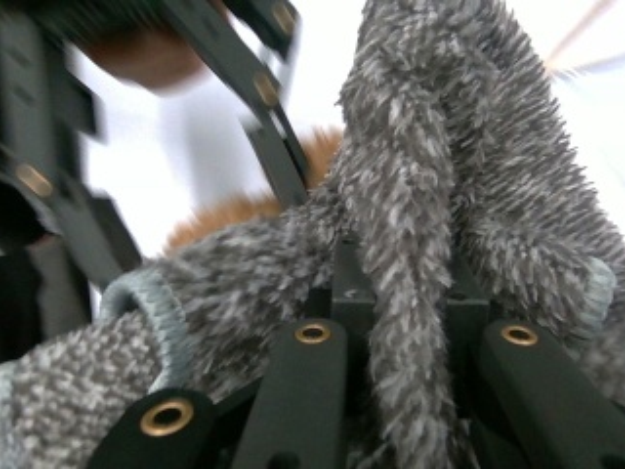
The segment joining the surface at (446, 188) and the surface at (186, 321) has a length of 6 centimetres.
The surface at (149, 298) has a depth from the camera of 9 centimetres.
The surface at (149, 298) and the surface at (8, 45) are 9 centimetres apart.
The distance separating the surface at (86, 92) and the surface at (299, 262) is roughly 11 centimetres.
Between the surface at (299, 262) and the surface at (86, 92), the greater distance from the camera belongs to the surface at (86, 92).
